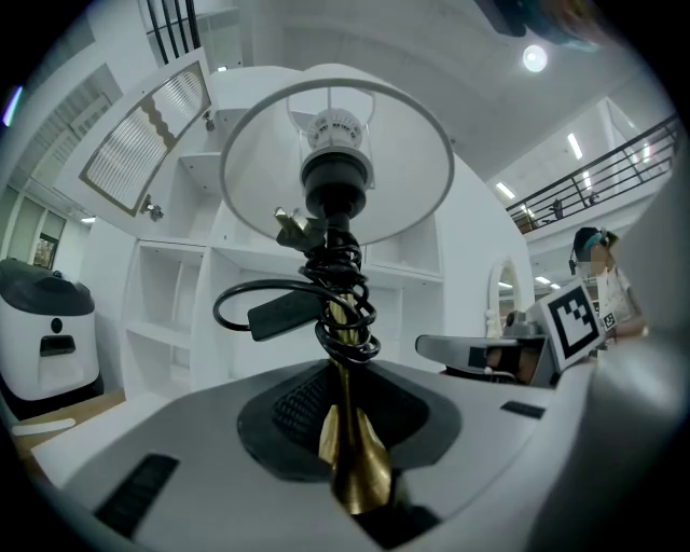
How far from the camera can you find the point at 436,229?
1.796ft

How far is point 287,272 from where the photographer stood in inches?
22.49

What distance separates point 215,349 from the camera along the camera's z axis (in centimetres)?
38.7

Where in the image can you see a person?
(604,281)

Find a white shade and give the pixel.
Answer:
(405, 163)

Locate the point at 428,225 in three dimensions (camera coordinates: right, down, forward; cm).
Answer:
(32.8, -20.4, 58.6)

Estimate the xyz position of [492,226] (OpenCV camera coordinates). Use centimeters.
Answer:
(127.1, -43.9, 109.6)

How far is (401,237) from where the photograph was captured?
0.76m

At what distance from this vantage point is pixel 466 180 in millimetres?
1123

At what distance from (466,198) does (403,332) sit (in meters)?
1.17

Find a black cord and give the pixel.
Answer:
(325,294)

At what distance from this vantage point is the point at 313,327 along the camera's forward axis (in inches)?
24.57

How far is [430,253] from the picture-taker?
0.57 meters

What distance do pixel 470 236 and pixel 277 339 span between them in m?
1.31

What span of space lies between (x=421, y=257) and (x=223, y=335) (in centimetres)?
77.6

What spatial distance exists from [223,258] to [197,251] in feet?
0.28

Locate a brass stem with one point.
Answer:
(348, 431)

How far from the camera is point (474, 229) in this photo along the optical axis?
3.260ft

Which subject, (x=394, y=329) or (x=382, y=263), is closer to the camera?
(x=382, y=263)

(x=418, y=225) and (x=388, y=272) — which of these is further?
(x=418, y=225)

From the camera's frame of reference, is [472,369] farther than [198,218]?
No
